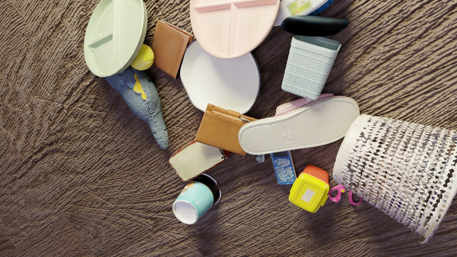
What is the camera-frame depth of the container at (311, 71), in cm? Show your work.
Edge pixels: (320, 37), (300, 96)
Physical size across the view ≈ 12.9 cm
Apparent size = √((320 − 300)² + (96 − 37)²) = 62 px
Focal length ≈ 330 px
Depth = focal length × physical size / apparent size = 330 × 12.9 / 62 = 68.7 cm
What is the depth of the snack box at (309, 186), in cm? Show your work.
Edge pixels: (322, 169), (301, 208)
Physical size across the view ≈ 10.6 cm
Apparent size = √((322 − 301)² + (208 − 169)²) = 44 px
Depth = focal length × physical size / apparent size = 330 × 10.6 / 44 = 79.5 cm
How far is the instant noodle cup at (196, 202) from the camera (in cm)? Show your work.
Edge pixels: (176, 217), (217, 181)
Physical size across the view ≈ 15.3 cm
Apparent size = √((217 − 176)² + (217 − 181)²) = 55 px
Depth = focal length × physical size / apparent size = 330 × 15.3 / 55 = 91.8 cm
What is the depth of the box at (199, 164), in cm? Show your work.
Edge pixels: (182, 180), (229, 151)
Physical size across the view ≈ 14.9 cm
Apparent size = √((229 − 182)² + (180 − 151)²) = 55 px
Depth = focal length × physical size / apparent size = 330 × 14.9 / 55 = 89.4 cm
